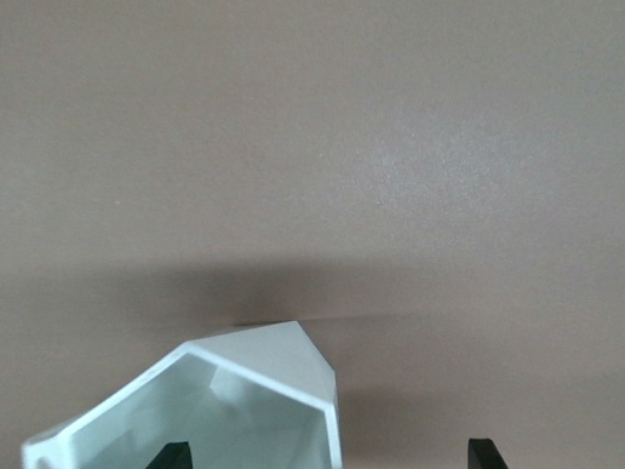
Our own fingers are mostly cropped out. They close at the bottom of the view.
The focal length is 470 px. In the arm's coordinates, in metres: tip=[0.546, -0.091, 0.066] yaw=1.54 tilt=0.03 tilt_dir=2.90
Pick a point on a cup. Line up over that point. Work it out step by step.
Cup: pixel (256, 465)
Where the gripper would land: (337, 391)
Gap right in the image ≈ -0.035 m
Gap up in the image ≈ -0.024 m
Image right, in the arm's axes = (cos(yaw), sin(yaw)) = (cos(1.54), sin(1.54)) = (0.031, 1.000)
Image up, in the arm's axes = (-sin(yaw), cos(yaw)) = (-1.000, 0.031)
Move = gap right * image right + gap up * image up = -0.035 * (0.031, 1.000) + (-0.024) * (-1.000, 0.031) = (0.023, -0.036) m
Target = tip + move = (0.546, -0.091) + (0.023, -0.036) = (0.569, -0.127) m
Distance to move = sqrt(0.023^2 + (-0.036)^2) = 0.043 m
Lined up to begin with (within 0.02 m)? 0.043 >= 0.02, so no
